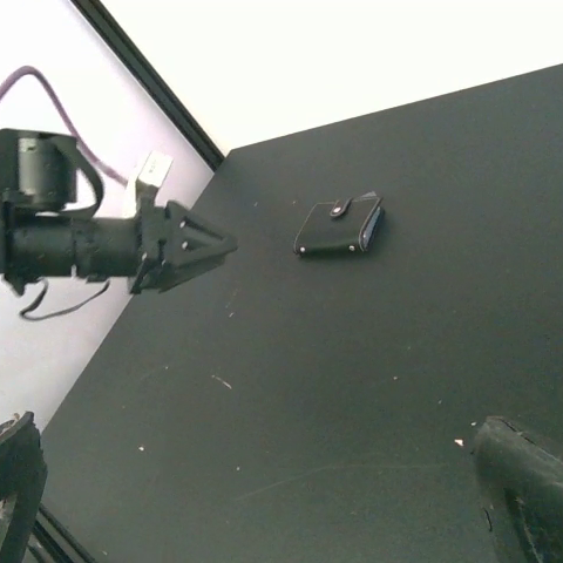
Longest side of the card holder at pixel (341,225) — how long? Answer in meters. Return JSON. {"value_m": 0.114}
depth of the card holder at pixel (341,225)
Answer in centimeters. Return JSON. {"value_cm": 55.8}
